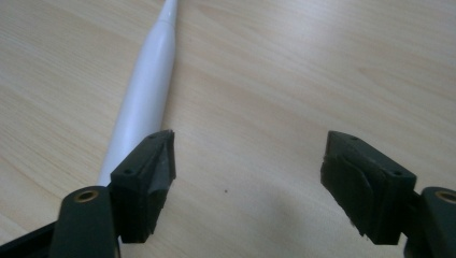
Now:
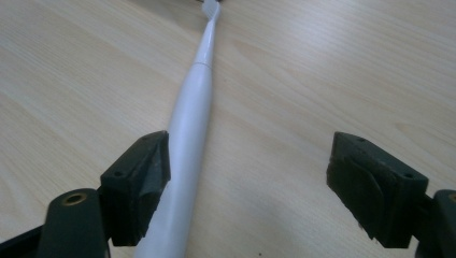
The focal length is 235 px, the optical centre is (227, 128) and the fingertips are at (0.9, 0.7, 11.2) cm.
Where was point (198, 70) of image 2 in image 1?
[160, 28]
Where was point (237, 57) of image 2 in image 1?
[202, 19]
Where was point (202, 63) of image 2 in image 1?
[165, 22]
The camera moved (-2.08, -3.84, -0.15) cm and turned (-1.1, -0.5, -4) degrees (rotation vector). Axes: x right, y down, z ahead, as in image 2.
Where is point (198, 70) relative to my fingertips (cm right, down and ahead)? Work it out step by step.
Same point in image 1: (160, 28)
Lens distortion: small
Without the rotation = (160, 28) rotated by (1.1, 0.5, 4) degrees = (169, 18)
Parallax in y = 18 − 70 = -52 px
Pixels from centre = 18 − 128 = -110 px
Depth = (focal length × move down − pixels from centre × move ahead) ÷ parallax = (235 × (-3.84) − (-110) × (-0.15)) ÷ (-52) = (-902.4 − 16.5) ÷ (-52) = -918.9 ÷ (-52) = 17.7 cm
Right of the camera = (x − centre x) × depth ÷ focal length = (198 − 227) × 17.7 ÷ 235 = -2.2 cm
Down from the camera = (y − centre y) × depth ÷ focal length = (70 − 128) × 17.7 ÷ 235 = -4.4 cm
From the fingertips = (right, down, depth) − fingertips = (-2.2, -4.4, 17.7) − (0.9, 0.7, 11.2) = (-3.1, -5.1, 6.5) cm
Between the fingers? no
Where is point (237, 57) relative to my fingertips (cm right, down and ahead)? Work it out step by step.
Same point in image 1: (202, 19)
Lens distortion: small
Without the rotation = (202, 19) rotated by (1.1, 0.5, 4) degrees = (212, 12)
Parallax in y = 12 − 57 = -45 px
Pixels from centre = 12 − 128 = -116 px
Depth = (focal length × move down − pixels from centre × move ahead) ÷ parallax = (235 × (-3.84) − (-116) × (-0.15)) ÷ (-45) = (-902.4 − 17.4) ÷ (-45) = -919.8 ÷ (-45) = 20.4 cm
Right of the camera = (x − centre x) × depth ÷ focal length = (237 − 227) × 20.4 ÷ 235 = 0.9 cm
Down from the camera = (y − centre y) × depth ÷ focal length = (57 − 128) × 20.4 ÷ 235 = -6.2 cm
From the fingertips = (right, down, depth) − fingertips = (0.9, -6.2, 20.4) − (0.9, 0.7, 11.2) = (0.0, -6.9, 9.2) cm
Between the fingers? no
